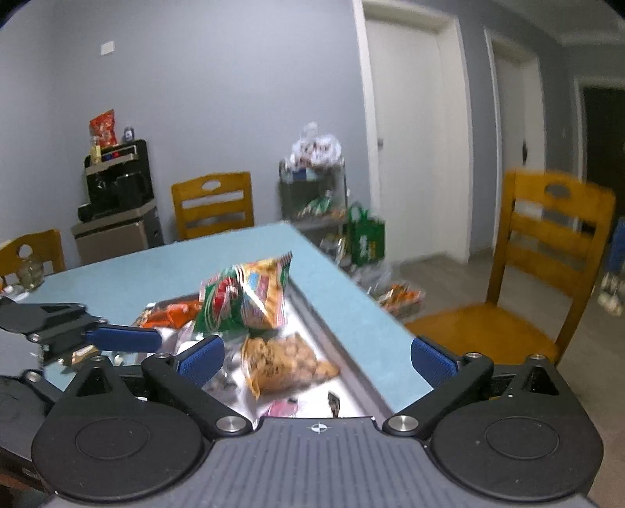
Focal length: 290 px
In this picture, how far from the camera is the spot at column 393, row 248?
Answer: 7.2 feet
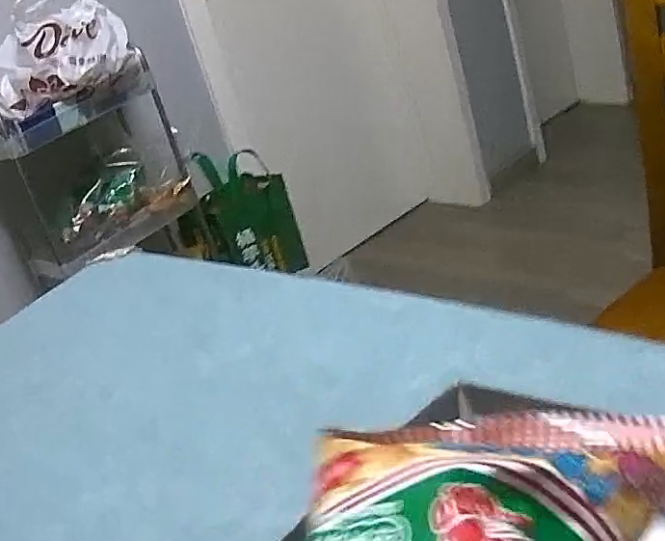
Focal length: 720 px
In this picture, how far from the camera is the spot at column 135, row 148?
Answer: 4.8 feet
